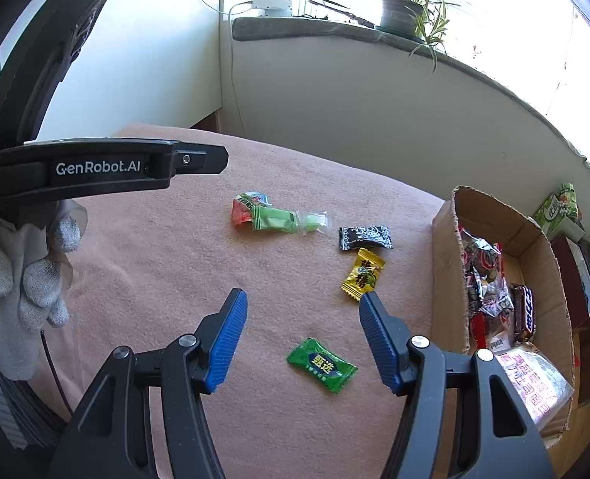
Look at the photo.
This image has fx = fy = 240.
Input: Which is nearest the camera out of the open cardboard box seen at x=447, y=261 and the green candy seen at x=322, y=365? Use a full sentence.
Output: Comparing how far the open cardboard box seen at x=447, y=261 and the green candy seen at x=322, y=365 are from the camera, the nearer is the green candy.
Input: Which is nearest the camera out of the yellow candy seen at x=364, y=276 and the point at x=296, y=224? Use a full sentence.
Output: Comparing how far the yellow candy seen at x=364, y=276 and the point at x=296, y=224 are from the camera, the nearer is the yellow candy seen at x=364, y=276.
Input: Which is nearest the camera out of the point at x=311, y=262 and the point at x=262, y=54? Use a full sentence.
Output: Comparing how far the point at x=311, y=262 and the point at x=262, y=54 are from the camera, the nearer is the point at x=311, y=262.
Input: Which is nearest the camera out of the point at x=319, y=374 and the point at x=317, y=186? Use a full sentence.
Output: Comparing how far the point at x=319, y=374 and the point at x=317, y=186 are from the camera, the nearer is the point at x=319, y=374.
